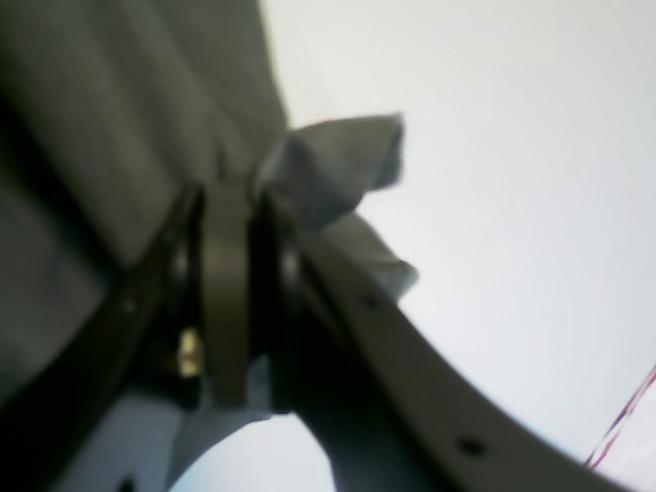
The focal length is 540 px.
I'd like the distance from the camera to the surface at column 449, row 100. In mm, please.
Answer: 242 mm
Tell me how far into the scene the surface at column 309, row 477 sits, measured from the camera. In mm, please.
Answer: 257 mm
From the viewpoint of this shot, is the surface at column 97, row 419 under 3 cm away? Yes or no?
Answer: no
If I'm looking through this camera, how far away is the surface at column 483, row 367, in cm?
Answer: 34.1 cm
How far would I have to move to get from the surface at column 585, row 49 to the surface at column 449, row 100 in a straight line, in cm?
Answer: 10.3 cm
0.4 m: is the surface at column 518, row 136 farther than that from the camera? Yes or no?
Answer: no
